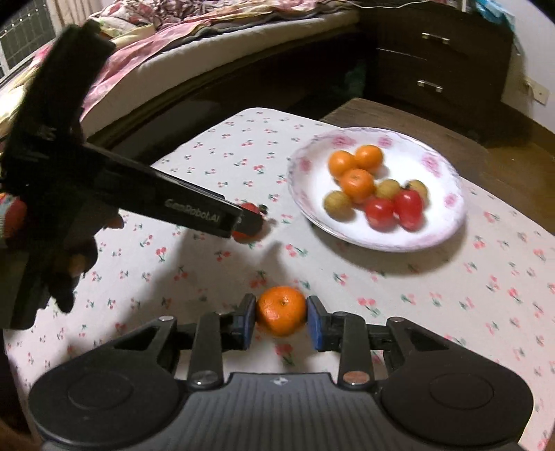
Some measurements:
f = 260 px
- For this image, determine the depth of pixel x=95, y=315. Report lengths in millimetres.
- Approx. 209 millimeters
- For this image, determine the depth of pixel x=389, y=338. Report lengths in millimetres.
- Approx. 83 millimeters
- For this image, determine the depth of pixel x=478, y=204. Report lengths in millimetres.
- Approx. 227 millimeters
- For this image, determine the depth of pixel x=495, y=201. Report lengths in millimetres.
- Approx. 225 millimeters
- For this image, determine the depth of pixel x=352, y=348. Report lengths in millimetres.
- Approx. 71 millimeters
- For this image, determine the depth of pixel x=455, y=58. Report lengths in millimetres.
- Approx. 553 millimeters
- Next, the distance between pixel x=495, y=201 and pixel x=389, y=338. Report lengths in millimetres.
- Approx. 272 millimeters
